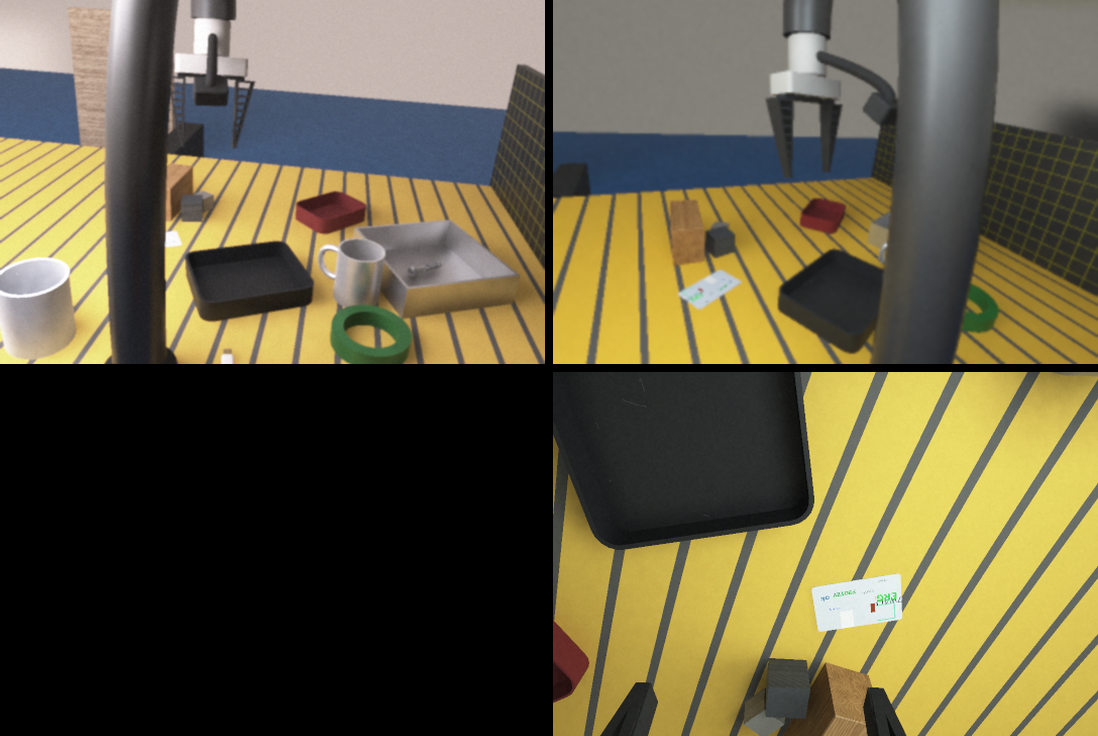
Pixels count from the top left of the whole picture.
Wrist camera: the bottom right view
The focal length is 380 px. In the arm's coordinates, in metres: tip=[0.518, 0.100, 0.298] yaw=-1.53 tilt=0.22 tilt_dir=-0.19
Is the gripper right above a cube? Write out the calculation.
Cube: at (787, 689)
Going straight down, the gripper lands at: (766, 500)
Gap right in the picture ≈ 0.018 m
Gap up in the picture ≈ -0.178 m
Picture right, in the arm's axes = (cos(yaw), sin(yaw)) = (cos(-1.53), sin(-1.53)) = (0.041, -0.999)
Picture up, in the arm's axes = (-sin(yaw), cos(yaw)) = (0.999, 0.041)
Move = gap right * picture right + gap up * picture up = 0.018 * (0.041, -0.999) + (-0.178) * (0.999, 0.041) = (-0.177, -0.025) m
Goal = tip + move = (0.518, 0.100) + (-0.177, -0.025) = (0.341, 0.075) m
Length of the move = sqrt((-0.177)^2 + (-0.025)^2) = 0.179 m
Lined up (within 0.02 m)? 0.179 >= 0.02, so no
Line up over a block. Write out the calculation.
Block: at (759, 716)
Going straight down, the gripper lands at: (766, 500)
Gap right in the picture ≈ -0.010 m
Gap up in the picture ≈ -0.227 m
Picture right, in the arm's axes = (cos(yaw), sin(yaw)) = (cos(-1.53), sin(-1.53)) = (0.041, -0.999)
Picture up, in the arm's axes = (-sin(yaw), cos(yaw)) = (0.999, 0.041)
Move = gap right * picture right + gap up * picture up = -0.010 * (0.041, -0.999) + (-0.227) * (0.999, 0.041) = (-0.227, 0.001) m
Goal = tip + move = (0.518, 0.100) + (-0.227, 0.001) = (0.291, 0.101) m
Length of the move = sqrt((-0.227)^2 + 0.001^2) = 0.227 m
Lined up to begin with (within 0.02 m)? 0.227 >= 0.02, so no
